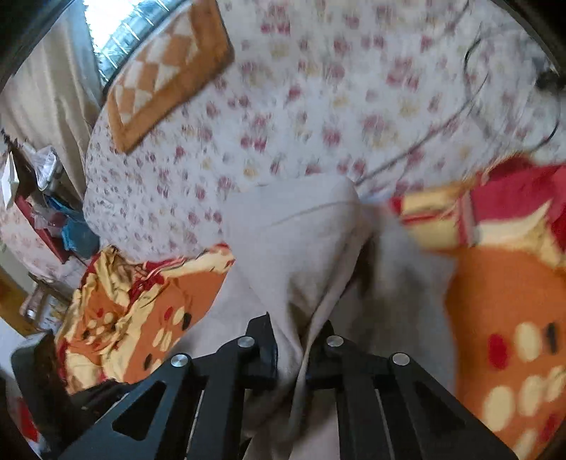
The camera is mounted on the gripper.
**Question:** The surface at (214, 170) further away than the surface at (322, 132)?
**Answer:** Yes

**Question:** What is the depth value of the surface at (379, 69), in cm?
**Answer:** Close to 22.9 centimetres.

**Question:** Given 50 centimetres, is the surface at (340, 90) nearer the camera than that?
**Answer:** Yes

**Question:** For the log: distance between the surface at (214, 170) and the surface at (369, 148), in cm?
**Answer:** About 26.6 centimetres apart.

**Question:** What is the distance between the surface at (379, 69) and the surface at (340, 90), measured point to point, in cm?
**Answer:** Around 7.6 centimetres, point to point.

